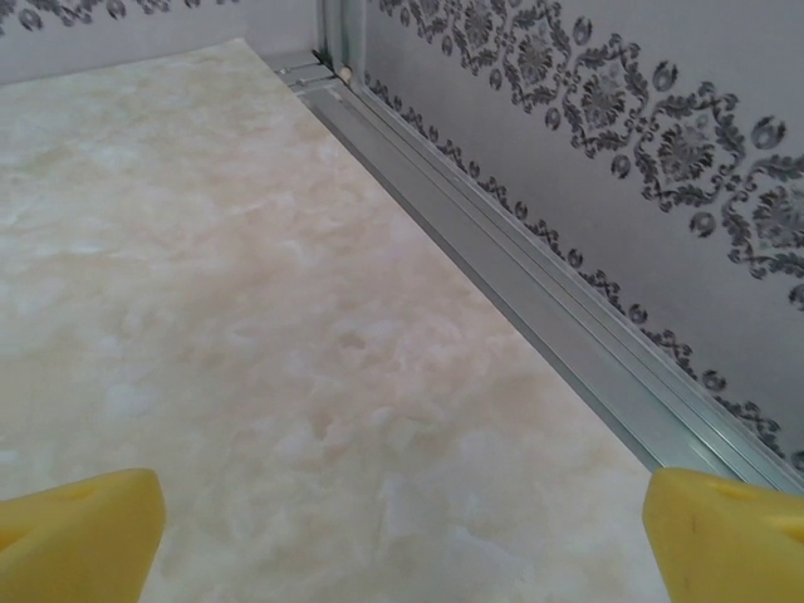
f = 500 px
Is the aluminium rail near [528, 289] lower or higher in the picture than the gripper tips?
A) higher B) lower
A)
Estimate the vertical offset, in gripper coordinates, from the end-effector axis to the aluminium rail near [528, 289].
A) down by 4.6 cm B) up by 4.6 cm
A)
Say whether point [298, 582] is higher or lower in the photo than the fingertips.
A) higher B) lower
B)
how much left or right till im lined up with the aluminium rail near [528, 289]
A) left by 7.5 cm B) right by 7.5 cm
B)
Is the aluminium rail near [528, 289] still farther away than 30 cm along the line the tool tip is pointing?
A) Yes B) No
B)
